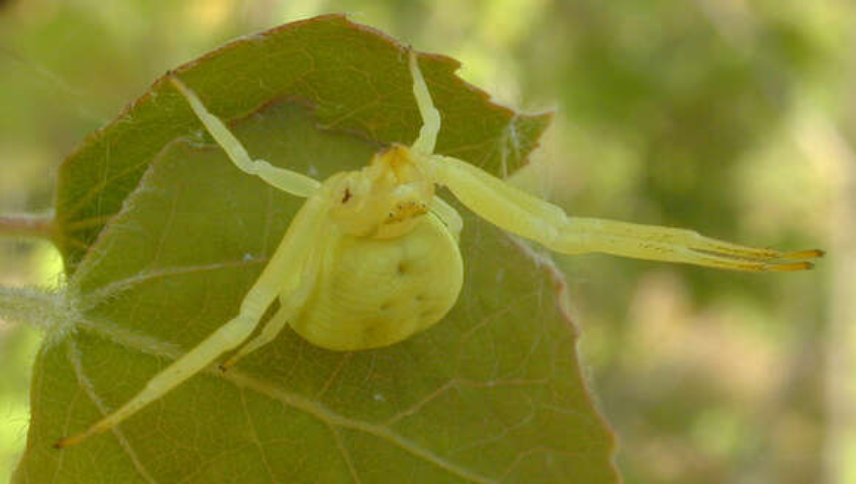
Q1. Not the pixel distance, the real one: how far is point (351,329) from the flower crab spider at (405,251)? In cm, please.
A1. 0.3 cm

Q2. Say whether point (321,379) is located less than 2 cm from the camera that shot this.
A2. no

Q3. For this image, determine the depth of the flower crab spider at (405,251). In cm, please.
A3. 4.1 cm

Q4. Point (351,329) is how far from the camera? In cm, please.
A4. 4.1 cm

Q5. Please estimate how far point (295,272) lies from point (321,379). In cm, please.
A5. 0.4 cm

